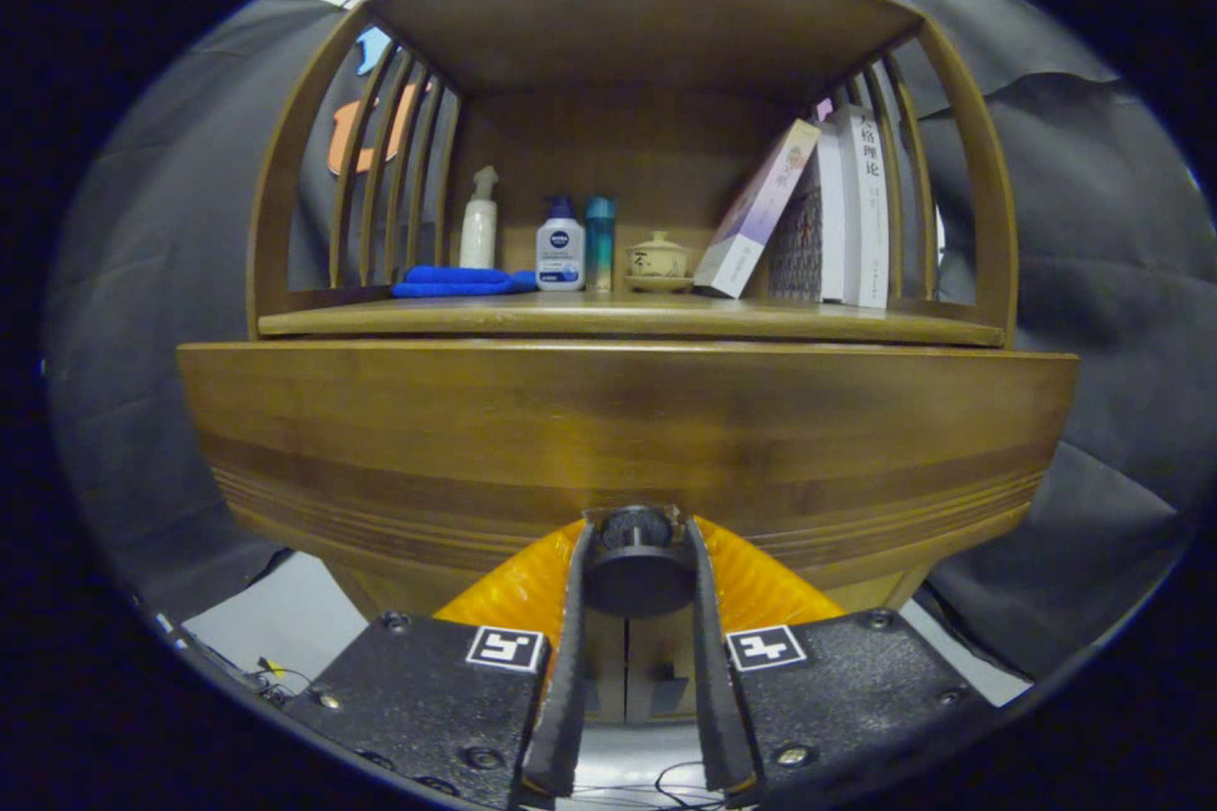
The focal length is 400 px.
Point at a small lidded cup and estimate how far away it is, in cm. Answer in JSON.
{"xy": [658, 256], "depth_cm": 44.3}
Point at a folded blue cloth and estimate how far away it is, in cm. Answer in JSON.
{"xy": [459, 281], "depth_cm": 37.5}
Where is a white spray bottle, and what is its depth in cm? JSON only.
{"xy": [479, 219], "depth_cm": 44.8}
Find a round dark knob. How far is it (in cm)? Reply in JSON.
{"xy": [637, 559], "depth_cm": 9.9}
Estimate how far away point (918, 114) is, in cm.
62.9
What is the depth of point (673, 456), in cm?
13.6
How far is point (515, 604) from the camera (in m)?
0.080
